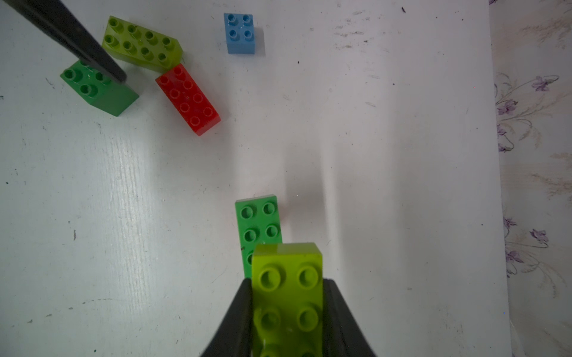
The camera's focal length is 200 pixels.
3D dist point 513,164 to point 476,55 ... 18 cm
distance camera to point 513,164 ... 34 cm
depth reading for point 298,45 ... 26 cm
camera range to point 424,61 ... 30 cm
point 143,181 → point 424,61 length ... 41 cm
